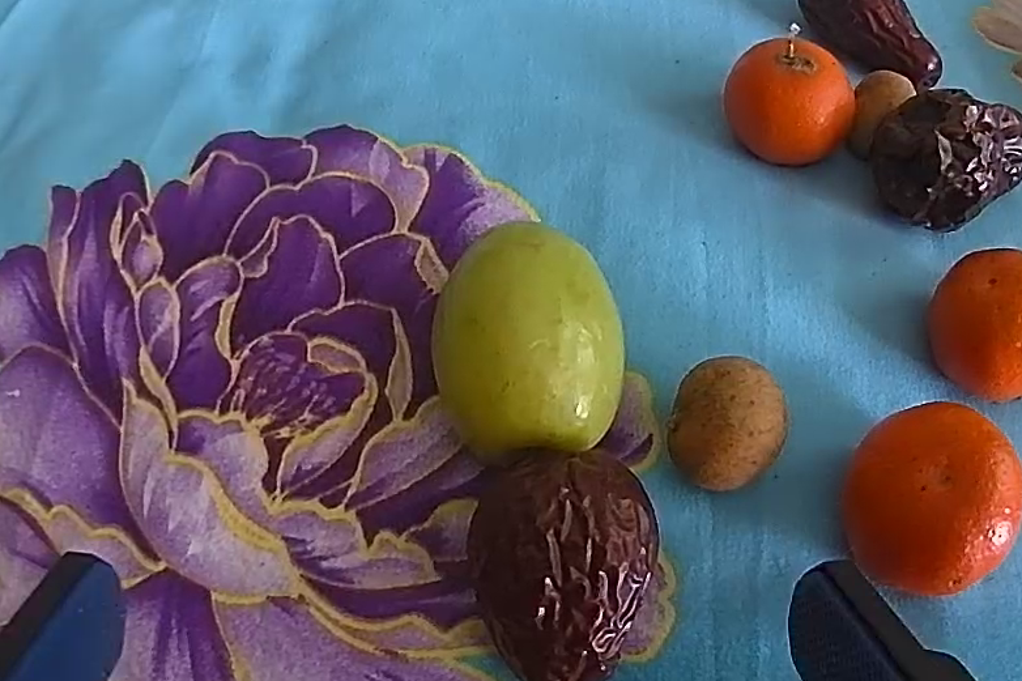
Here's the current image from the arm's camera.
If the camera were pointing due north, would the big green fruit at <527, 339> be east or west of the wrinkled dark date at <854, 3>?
West
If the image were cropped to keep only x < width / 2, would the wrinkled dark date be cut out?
Yes
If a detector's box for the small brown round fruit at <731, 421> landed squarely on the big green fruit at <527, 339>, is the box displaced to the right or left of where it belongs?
Left
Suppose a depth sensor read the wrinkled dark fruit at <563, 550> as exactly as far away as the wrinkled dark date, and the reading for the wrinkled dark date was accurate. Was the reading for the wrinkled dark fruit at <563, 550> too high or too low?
Too high
